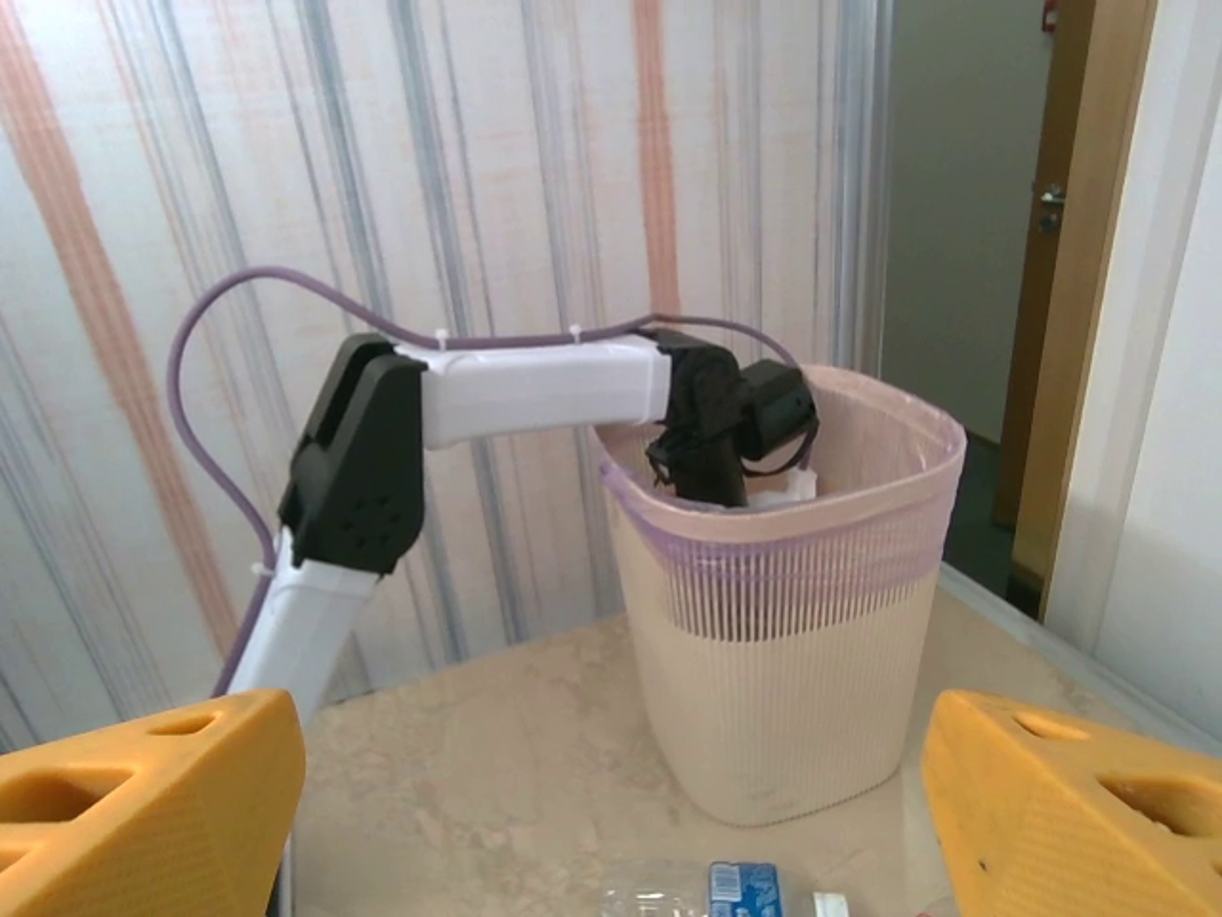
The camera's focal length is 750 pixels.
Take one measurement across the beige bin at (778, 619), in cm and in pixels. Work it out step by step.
True size ≈ 23.6 cm
Edges: (630, 626), (937, 566)
Size in pixels = √((937 - 630)² + (626 - 566)²) = 313 px
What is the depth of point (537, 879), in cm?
57.6
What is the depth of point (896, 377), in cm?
313.9
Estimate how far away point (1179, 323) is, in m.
0.646
